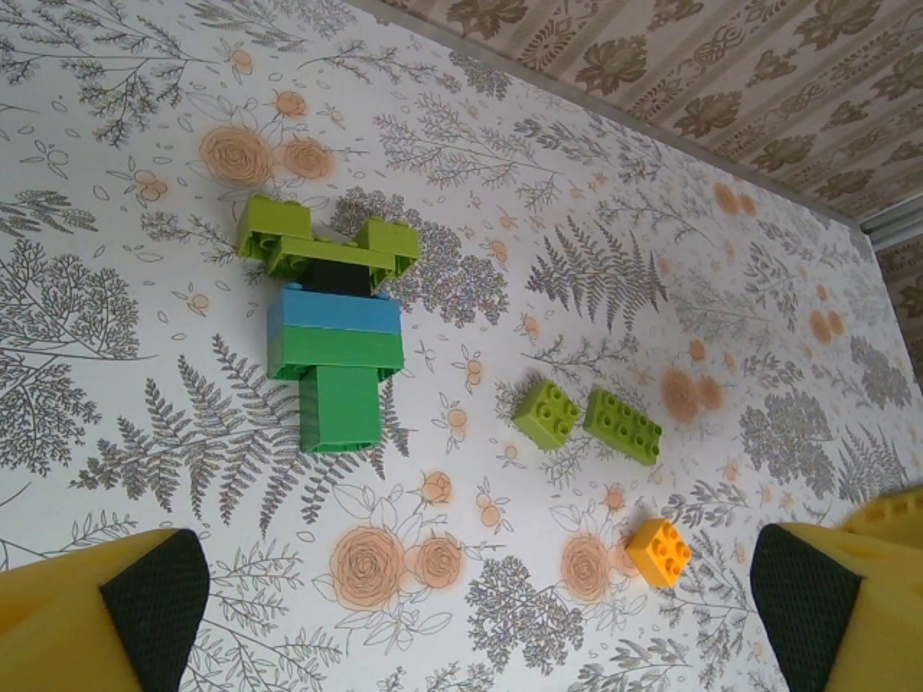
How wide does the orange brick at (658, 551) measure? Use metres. 0.037 metres
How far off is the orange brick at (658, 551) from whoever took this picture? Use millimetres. 363 millimetres
